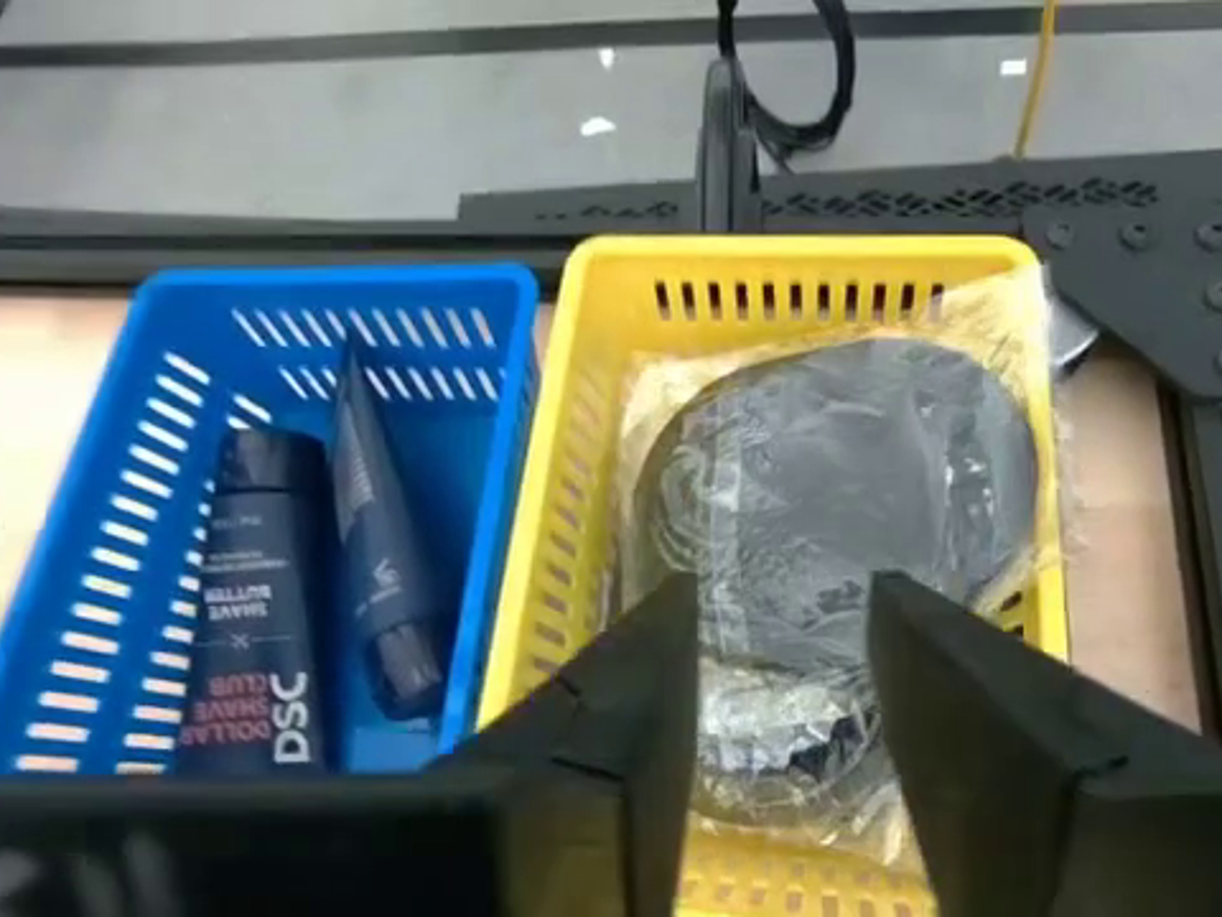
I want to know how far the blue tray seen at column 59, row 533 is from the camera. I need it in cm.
19.5 cm from the camera.
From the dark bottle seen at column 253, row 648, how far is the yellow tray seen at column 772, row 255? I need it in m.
My estimate is 0.172 m.
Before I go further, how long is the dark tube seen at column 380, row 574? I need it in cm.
That's around 10.7 cm.
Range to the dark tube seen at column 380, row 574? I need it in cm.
20.9 cm, roughly.
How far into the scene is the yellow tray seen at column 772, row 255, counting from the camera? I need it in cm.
I'd say 20.5 cm.
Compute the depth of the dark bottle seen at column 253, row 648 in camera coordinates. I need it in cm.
21.9 cm, roughly.
